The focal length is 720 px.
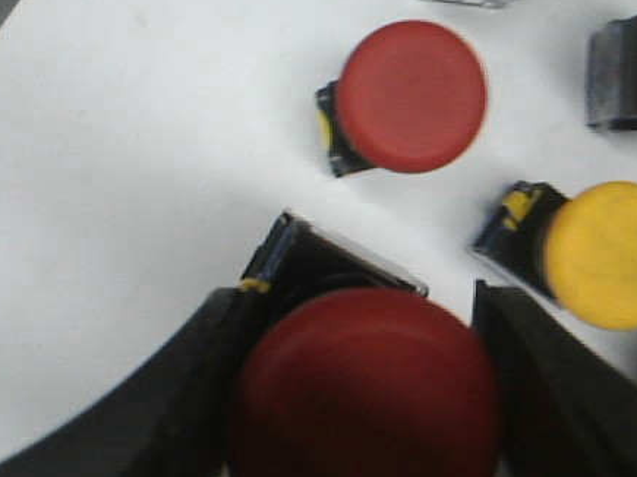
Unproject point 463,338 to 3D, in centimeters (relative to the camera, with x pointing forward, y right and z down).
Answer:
(10.3, 2.1, 1.4)

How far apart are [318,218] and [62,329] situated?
0.091 m

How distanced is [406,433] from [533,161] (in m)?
0.175

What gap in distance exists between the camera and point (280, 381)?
0.325 ft

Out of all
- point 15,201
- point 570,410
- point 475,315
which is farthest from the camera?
point 15,201

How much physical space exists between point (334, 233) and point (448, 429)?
15.3 centimetres

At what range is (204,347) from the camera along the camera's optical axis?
0.100 metres

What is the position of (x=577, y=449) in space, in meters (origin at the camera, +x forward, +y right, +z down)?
(0.079, 0.028, 0.023)

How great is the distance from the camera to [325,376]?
9.9 cm

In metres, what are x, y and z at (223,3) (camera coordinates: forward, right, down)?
(0.243, -0.033, -0.081)

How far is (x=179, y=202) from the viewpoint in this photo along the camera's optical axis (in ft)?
0.805

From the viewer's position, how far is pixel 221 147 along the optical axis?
0.245 meters

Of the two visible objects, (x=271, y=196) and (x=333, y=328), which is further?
(x=271, y=196)

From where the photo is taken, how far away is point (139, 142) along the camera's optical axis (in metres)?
0.244

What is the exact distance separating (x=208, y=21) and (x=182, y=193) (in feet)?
0.196

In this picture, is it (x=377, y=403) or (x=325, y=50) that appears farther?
(x=325, y=50)

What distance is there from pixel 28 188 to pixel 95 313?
0.047 m

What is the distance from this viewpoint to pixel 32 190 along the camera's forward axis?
9.53 inches

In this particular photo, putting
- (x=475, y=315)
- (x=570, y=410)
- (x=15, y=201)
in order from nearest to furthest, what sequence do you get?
(x=570, y=410) < (x=475, y=315) < (x=15, y=201)

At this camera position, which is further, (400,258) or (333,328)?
(400,258)

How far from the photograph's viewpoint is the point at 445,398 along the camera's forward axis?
0.326 feet

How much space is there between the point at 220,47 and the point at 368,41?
86mm

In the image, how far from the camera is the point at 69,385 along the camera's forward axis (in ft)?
0.807
